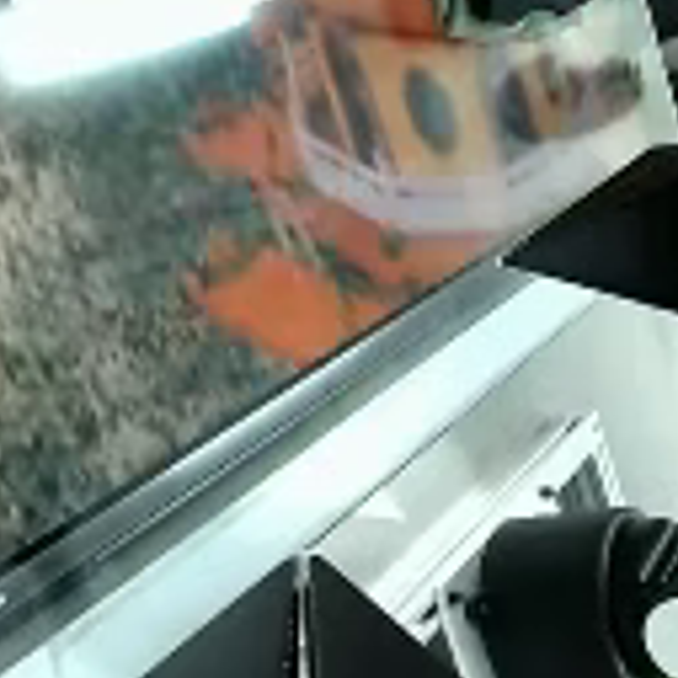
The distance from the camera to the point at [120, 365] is 21 in.
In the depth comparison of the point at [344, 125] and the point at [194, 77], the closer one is the point at [194, 77].
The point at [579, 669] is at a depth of 25 in.
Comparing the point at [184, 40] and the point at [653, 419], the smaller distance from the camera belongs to the point at [184, 40].
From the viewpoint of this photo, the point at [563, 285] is 34 in away.
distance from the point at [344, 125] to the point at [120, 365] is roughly 9 in
